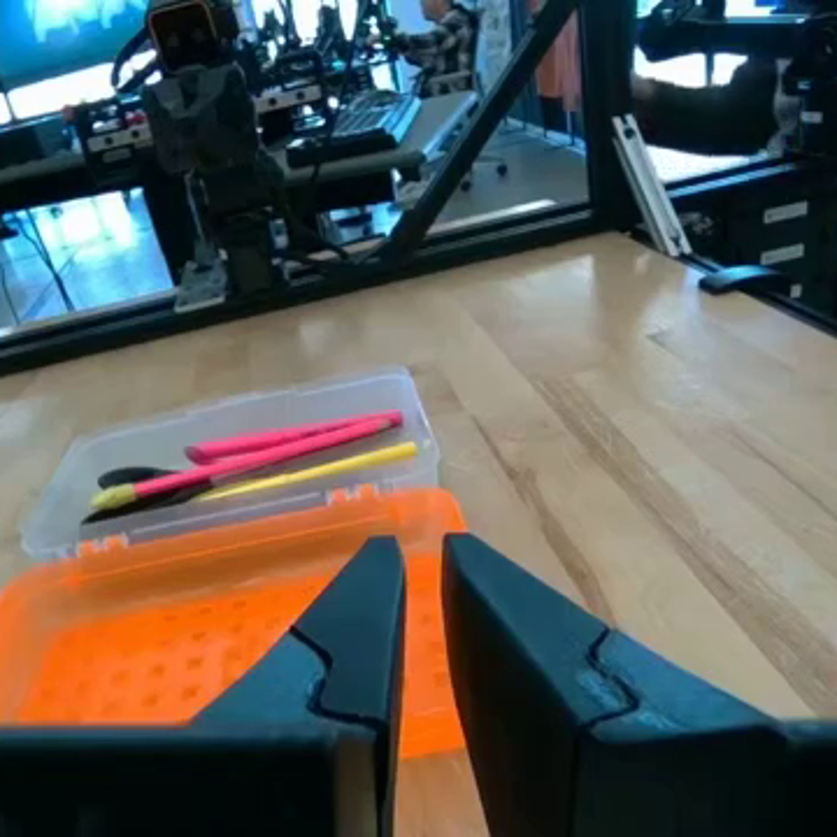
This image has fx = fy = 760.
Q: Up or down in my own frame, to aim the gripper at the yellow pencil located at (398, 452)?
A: To aim directly at the yellow pencil located at (398, 452), the end effector must shift, in its own frame, down.
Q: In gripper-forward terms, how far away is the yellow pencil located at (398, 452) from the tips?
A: The yellow pencil located at (398, 452) is 316 mm ahead.
